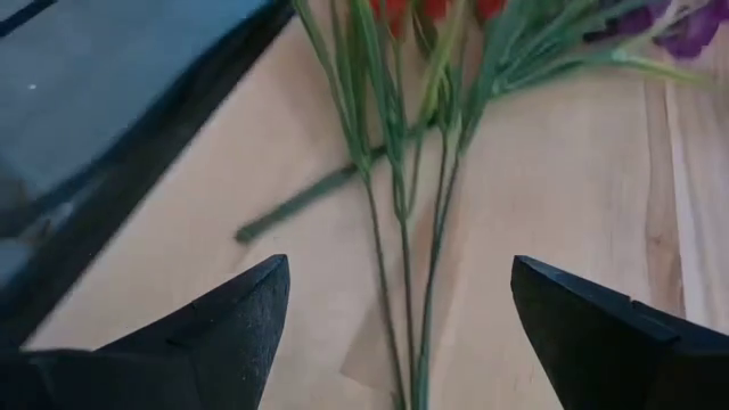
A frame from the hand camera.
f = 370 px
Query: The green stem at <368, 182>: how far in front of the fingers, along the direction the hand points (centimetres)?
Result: 6.6 centimetres
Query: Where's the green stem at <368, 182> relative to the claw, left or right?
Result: left
